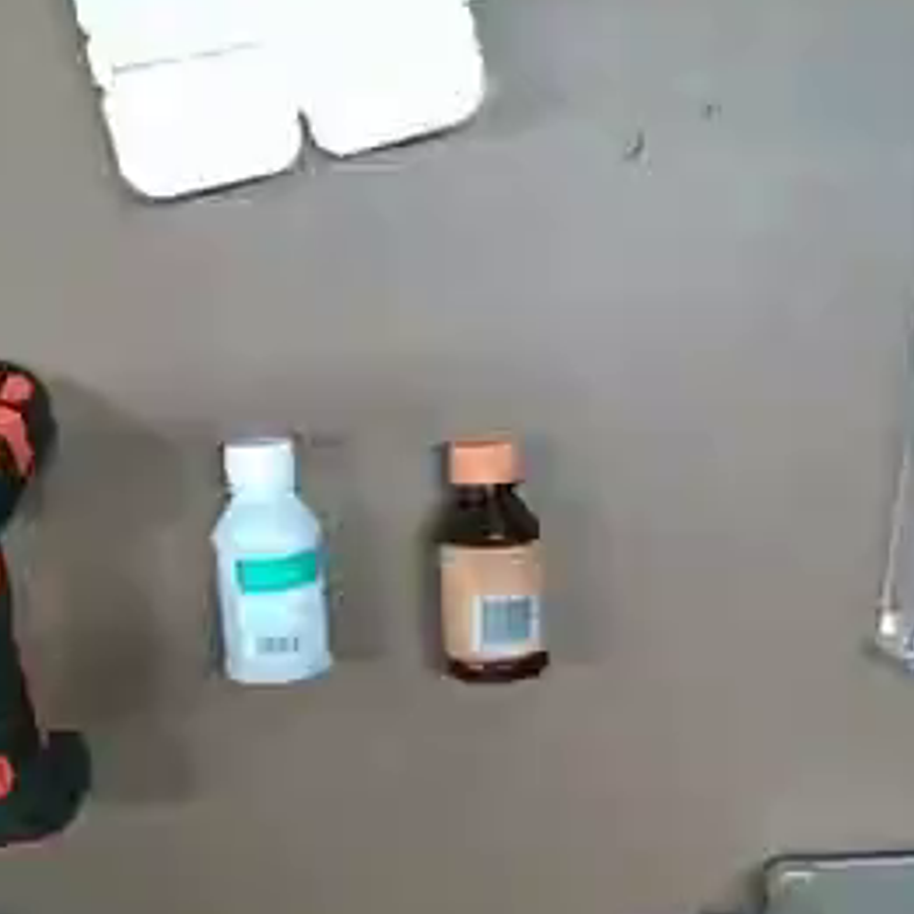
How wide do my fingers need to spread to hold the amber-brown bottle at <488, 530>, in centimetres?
4.2 centimetres, roughly.
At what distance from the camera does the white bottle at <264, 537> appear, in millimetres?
About 553 millimetres from the camera.
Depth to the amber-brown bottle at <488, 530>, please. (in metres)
Roughly 0.554 metres.
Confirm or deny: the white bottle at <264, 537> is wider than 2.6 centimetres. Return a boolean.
True
